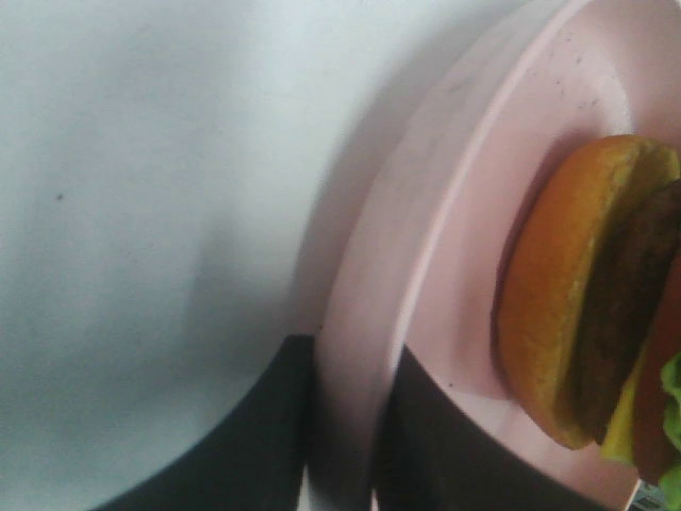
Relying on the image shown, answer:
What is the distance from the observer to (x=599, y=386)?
141 millimetres

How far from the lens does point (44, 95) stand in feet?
0.285

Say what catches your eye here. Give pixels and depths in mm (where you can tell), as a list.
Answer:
- pink plate (447, 213)
- burger (580, 299): 145 mm

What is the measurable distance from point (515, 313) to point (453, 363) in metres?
0.024

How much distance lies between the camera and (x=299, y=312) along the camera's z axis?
12.8 centimetres

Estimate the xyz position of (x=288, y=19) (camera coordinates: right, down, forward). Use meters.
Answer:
(-0.011, -0.045, 0.112)

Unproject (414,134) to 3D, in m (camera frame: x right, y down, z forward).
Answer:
(0.014, -0.019, 0.100)

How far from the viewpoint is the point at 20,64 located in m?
0.084

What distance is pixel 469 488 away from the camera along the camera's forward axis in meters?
0.063

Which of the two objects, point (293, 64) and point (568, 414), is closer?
point (293, 64)

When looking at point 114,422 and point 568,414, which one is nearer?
point 114,422

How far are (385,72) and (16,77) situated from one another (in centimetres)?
8.0

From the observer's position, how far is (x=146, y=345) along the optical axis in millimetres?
105

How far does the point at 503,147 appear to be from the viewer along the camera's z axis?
147 mm

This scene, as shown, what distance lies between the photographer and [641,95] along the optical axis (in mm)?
167

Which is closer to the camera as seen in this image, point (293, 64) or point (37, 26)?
point (37, 26)

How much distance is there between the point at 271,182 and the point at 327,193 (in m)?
0.016

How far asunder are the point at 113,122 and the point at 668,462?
0.145m
